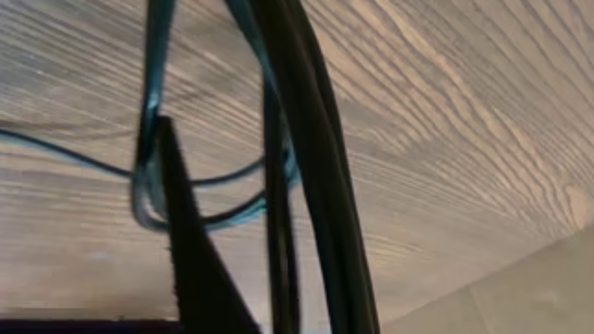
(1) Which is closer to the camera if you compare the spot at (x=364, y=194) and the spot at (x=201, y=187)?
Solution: the spot at (x=201, y=187)
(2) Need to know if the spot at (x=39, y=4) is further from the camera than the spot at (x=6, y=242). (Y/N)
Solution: N
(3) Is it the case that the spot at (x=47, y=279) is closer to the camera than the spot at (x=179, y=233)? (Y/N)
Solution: N
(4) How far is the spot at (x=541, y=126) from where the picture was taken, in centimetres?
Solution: 44.4 cm
